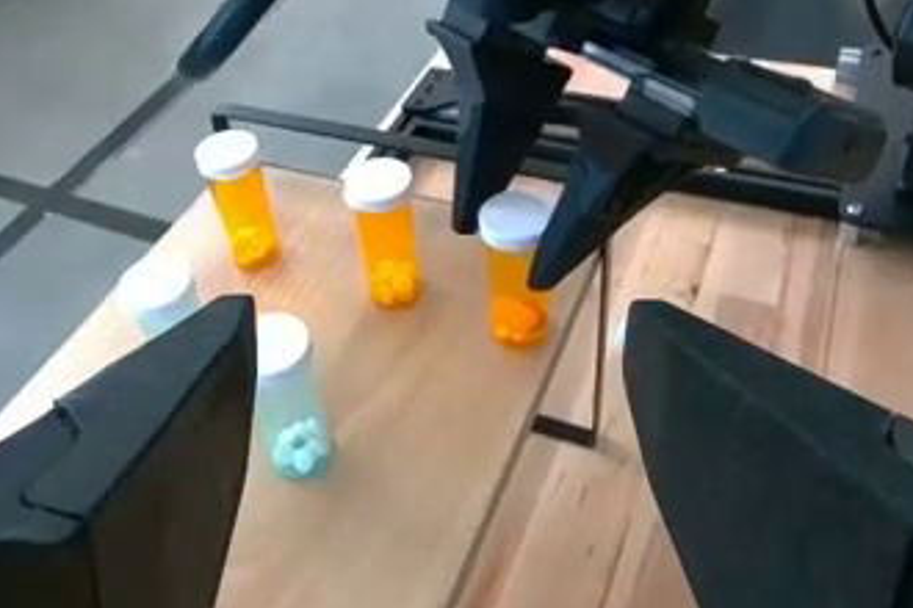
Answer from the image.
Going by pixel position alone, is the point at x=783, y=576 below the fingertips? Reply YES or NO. YES.
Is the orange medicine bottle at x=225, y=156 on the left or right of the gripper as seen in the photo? Left.
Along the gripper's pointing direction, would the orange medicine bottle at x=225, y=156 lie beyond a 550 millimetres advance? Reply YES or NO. NO.
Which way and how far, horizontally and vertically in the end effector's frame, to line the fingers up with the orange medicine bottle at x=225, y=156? 74 millimetres to the left; 60 millimetres down.
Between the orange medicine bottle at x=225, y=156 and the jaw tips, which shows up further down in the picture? The jaw tips.
